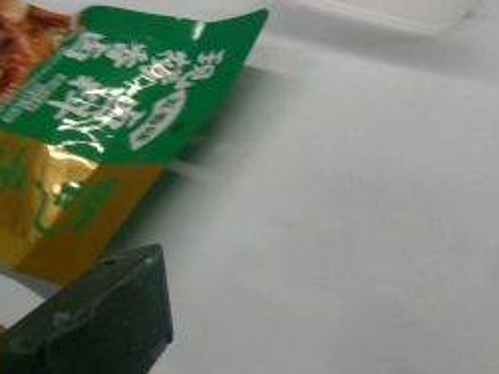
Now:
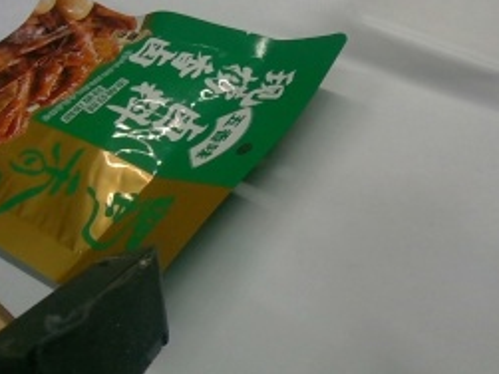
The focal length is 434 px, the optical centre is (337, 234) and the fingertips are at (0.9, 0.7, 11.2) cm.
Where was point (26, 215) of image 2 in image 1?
out of view
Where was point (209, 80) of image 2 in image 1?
[144, 68]
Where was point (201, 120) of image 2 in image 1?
[140, 107]
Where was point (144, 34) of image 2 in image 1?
[78, 30]
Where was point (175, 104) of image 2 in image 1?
[113, 94]
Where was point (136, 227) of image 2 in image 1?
[83, 211]
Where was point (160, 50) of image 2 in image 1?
[94, 44]
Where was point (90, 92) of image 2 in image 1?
[29, 90]
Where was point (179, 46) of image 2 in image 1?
[113, 38]
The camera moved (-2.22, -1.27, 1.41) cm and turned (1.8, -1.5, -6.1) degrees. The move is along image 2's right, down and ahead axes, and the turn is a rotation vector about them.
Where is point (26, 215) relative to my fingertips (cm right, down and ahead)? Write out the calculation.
Match in image 1: out of view, so can't triangulate
Depth ≈ 19.4 cm
Right of the camera = (x − centre x) × depth / focal length = (26 − 337) × 19.4 / 434 = -13.9 cm
Down from the camera = (y − centre y) × depth / focal length = (215 − 234) × 19.4 / 434 = -0.8 cm
Offset = (right, down, depth) − fingertips = (-13.9, -0.8, 19.4) − (0.9, 0.7, 11.2) = (-14.8, -1.5, 8.2) cm
Between the fingers? no
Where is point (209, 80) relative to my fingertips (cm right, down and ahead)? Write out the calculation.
Match in image 1: (144, 68)
Lens distortion: small
Without the rotation = (144, 68) rotated by (-1.8, 1.5, 6.1) degrees = (177, 67)
Parallax in x = 177 − 209 = -32 px
Pixels from centre = 177 − 337 = -160 px
Depth = (focal length × move right − pixels from centre × move ahead) / parallax = (434 × (-2.22) − (-160) × 1.41) / (-32) = (-963.48 − (-225.6)) / (-32) = -737.88 / (-32) = 23.1 cm
Right of the camera = (x − centre x) × depth / focal length = (209 − 337) × 23.1 / 434 = -6.8 cm
Down from the camera = (y − centre y) × depth / focal length = (80 − 234) × 23.1 / 434 = -8.2 cm
Offset = (right, down, depth) − fingertips = (-6.8, -8.2, 23.1) − (0.9, 0.7, 11.2) = (-7.7, -8.9, 11.9) cm
Between the fingers? no
